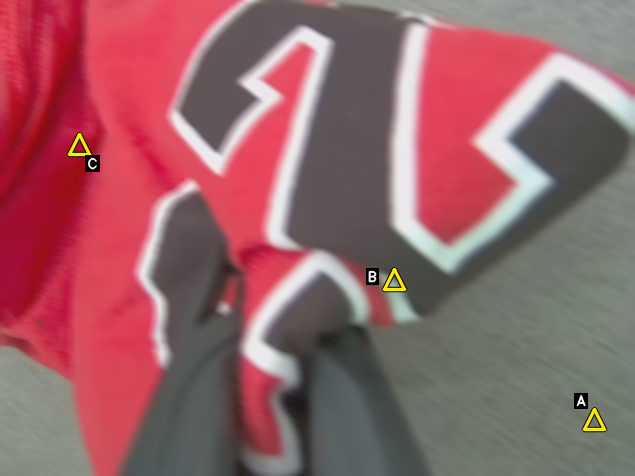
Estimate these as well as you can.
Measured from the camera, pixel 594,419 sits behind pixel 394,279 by 86mm.
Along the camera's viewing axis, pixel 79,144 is 170mm out.
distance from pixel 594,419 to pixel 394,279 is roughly 116mm
